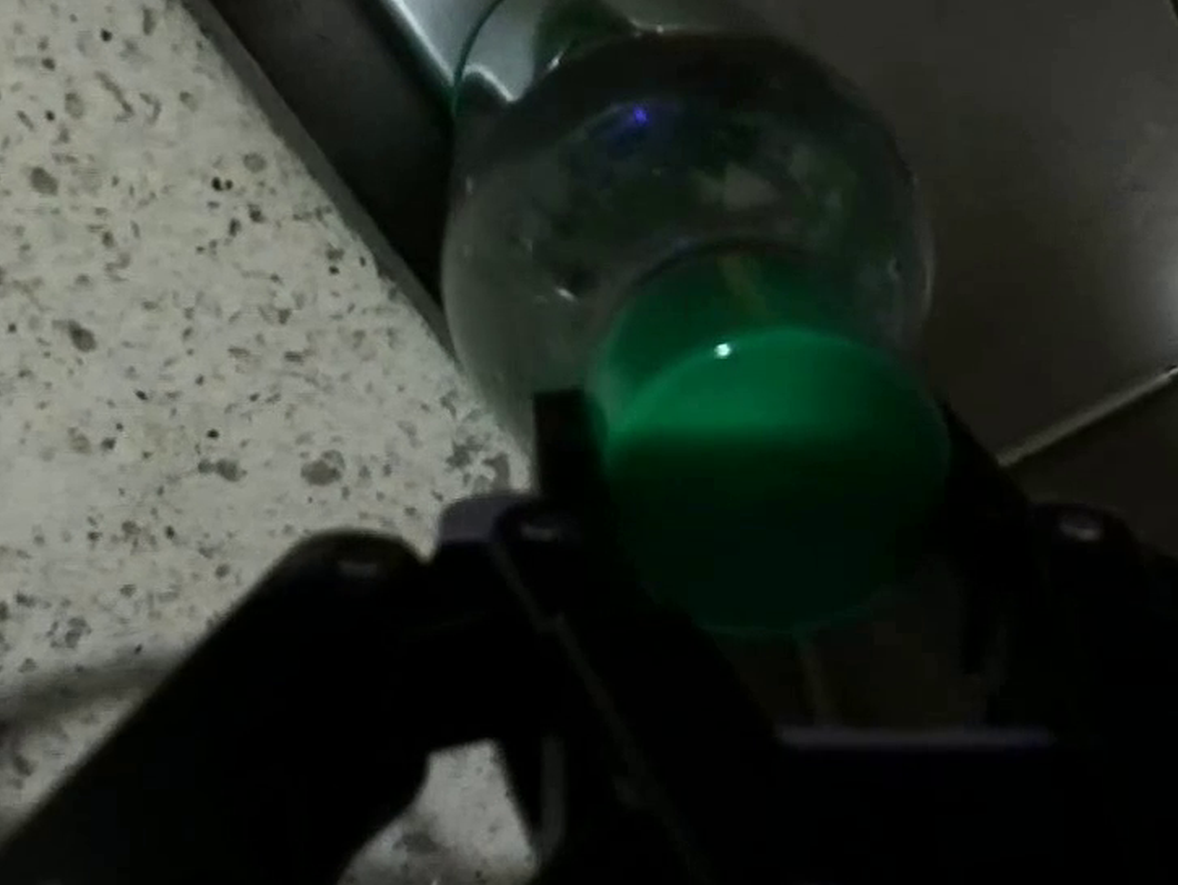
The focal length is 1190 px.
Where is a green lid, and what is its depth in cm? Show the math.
Position in the image: (769, 426)
Edge pixels: (615, 321), (887, 584)
Span in the image = sqrt((887 - 615)^2 + (584 - 321)^2) = 378 px
Physical span ≈ 4.6 cm
Distance = focal length * physical span / span in the image = 1190 * 4.6 / 378 = 14.5 cm
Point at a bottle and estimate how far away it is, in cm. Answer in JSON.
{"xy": [690, 242], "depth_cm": 16.6}
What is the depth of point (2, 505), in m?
0.255
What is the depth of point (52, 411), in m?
0.245
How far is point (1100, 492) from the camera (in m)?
0.414
